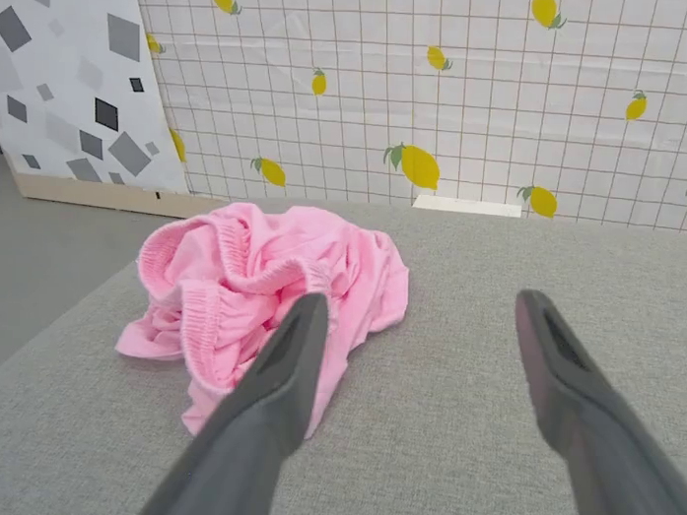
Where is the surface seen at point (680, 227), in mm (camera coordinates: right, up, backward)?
(639, 59, -846)

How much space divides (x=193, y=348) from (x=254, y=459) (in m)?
0.181

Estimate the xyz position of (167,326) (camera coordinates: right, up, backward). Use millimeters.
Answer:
(-110, -43, -317)

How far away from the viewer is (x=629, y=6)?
2.353 feet

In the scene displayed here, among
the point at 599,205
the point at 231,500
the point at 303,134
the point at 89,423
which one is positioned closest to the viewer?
the point at 231,500

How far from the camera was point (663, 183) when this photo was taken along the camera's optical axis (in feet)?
2.710

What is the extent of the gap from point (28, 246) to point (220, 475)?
54.35 inches

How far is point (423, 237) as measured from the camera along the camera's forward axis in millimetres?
428

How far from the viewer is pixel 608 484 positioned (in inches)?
2.44

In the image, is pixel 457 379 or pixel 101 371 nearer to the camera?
pixel 457 379

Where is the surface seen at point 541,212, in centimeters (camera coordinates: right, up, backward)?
(39.4, 9.3, -92.9)

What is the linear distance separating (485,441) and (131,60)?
110.1 cm

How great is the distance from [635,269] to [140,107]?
1.082 metres

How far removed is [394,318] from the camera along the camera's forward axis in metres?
0.314

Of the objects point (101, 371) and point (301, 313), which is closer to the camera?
point (301, 313)

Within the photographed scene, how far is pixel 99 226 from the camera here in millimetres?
1283

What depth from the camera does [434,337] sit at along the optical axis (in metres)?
0.309

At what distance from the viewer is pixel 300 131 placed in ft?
3.382

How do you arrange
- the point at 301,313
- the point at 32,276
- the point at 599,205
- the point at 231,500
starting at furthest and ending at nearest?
the point at 32,276 → the point at 599,205 → the point at 301,313 → the point at 231,500

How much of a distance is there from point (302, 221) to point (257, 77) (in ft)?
2.544

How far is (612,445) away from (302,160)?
40.78 inches

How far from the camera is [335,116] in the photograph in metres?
0.987

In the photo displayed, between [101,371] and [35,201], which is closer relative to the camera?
[101,371]
